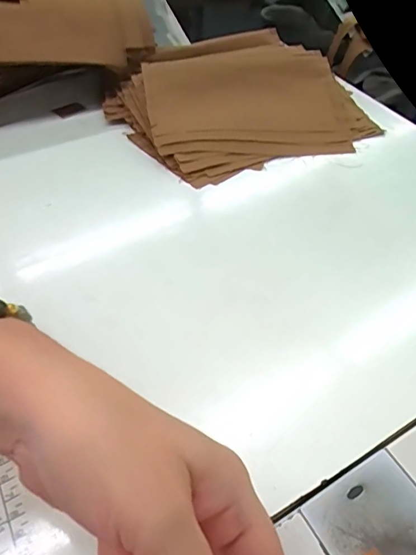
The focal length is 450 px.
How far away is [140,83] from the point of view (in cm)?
46.5

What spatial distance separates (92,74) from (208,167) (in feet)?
0.79

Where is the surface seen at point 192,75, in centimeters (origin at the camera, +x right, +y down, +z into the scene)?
(-1.6, -21.4, 47.1)

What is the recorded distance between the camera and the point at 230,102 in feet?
1.50

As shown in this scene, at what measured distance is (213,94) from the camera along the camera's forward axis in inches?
18.09

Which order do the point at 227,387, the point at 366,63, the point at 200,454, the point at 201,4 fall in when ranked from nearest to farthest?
the point at 200,454 < the point at 227,387 < the point at 201,4 < the point at 366,63

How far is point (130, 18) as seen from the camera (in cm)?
47.4

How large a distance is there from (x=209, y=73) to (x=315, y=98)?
11.6cm

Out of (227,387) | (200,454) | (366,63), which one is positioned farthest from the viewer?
(366,63)

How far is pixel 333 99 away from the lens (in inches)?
18.95

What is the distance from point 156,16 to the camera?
76.1cm

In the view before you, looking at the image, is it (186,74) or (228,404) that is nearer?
(186,74)

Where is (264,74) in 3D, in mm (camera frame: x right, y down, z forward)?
(61, -219, 480)

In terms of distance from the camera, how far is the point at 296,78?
479mm

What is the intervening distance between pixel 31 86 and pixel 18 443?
424 millimetres

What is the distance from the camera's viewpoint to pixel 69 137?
1.494 feet

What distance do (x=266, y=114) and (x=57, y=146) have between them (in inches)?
8.45

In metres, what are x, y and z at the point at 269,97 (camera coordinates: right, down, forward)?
(0.065, -0.189, 0.466)

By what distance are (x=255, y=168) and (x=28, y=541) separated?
0.35m

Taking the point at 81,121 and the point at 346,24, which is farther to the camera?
the point at 346,24

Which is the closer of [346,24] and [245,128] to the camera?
[245,128]

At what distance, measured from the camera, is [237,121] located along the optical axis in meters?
0.45

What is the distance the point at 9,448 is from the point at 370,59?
1354mm
